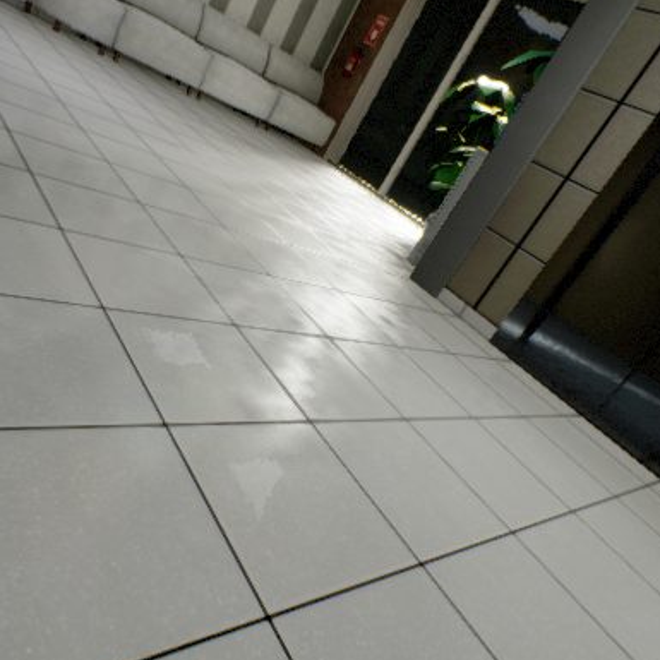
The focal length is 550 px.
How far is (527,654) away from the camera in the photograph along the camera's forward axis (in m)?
1.31

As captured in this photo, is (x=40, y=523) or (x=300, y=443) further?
(x=300, y=443)

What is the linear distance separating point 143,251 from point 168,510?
1.27 meters

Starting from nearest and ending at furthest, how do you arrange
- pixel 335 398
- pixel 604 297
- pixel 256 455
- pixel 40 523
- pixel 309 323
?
pixel 40 523
pixel 256 455
pixel 335 398
pixel 309 323
pixel 604 297

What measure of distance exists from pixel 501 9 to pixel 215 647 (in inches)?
323

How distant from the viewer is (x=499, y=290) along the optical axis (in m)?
3.78

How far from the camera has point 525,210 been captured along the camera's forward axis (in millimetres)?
3708

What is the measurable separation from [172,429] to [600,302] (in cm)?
298

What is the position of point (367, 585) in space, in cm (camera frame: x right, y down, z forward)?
(8, 55, 121)

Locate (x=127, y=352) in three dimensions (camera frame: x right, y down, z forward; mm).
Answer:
(-557, 60, 1464)

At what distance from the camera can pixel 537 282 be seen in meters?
3.58

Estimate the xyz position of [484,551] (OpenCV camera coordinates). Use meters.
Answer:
(0.42, 0.61, 1.58)

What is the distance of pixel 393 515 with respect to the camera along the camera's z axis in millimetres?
1488

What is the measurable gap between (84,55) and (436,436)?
5.71 metres

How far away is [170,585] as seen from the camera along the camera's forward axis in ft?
3.12

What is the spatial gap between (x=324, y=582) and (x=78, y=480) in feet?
1.77

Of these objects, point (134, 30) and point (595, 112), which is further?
point (134, 30)

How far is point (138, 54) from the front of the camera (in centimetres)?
636

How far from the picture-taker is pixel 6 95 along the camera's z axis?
291cm

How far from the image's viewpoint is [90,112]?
357 cm

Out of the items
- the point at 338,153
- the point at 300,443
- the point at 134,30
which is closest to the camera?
the point at 300,443

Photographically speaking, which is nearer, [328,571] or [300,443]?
[328,571]

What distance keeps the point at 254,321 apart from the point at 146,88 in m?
4.89
